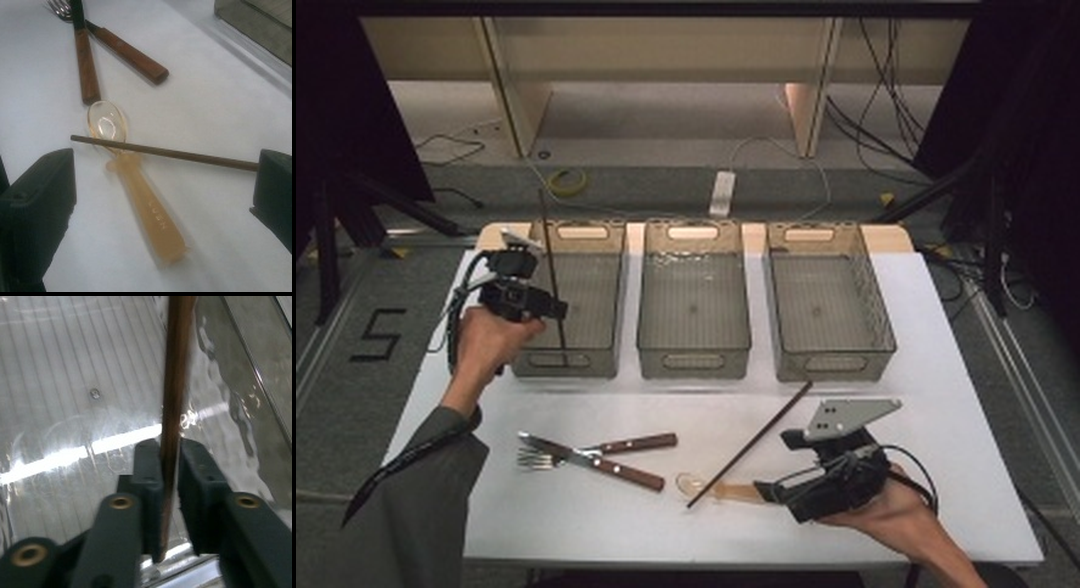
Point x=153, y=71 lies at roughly 231 mm from the camera.
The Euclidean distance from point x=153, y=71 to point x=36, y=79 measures 117 mm.
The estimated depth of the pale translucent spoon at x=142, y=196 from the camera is 177 mm.
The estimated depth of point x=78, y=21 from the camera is 285 mm.
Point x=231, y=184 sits 181 mm from the camera.
